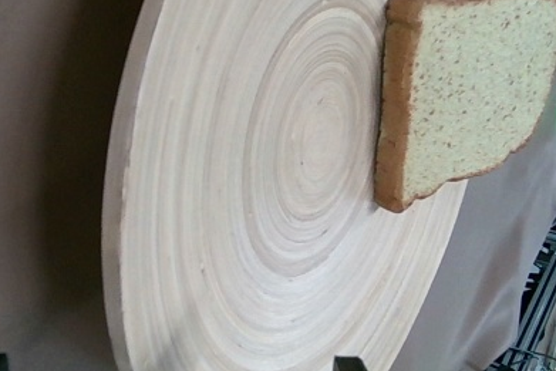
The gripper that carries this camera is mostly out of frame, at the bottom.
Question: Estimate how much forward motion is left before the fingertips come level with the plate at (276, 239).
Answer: roughly 3.3 in

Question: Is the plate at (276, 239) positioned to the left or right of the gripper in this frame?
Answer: right

